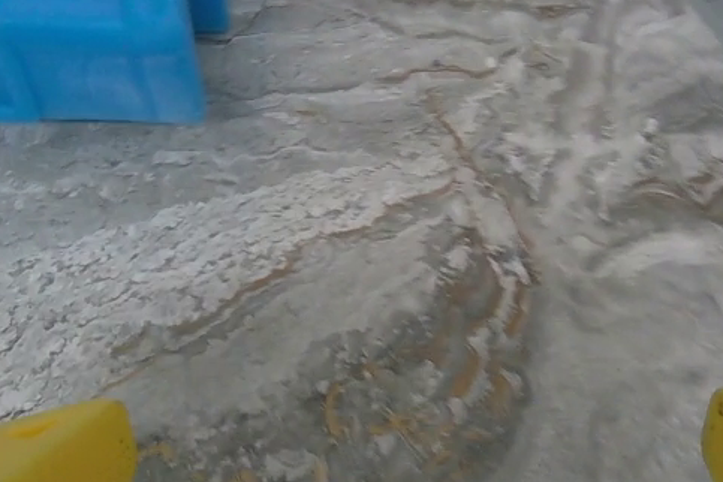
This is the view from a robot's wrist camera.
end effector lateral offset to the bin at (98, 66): Left: 74 millimeters
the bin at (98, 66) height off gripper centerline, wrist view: Up: 43 millimeters
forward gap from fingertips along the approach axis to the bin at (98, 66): 67 millimeters
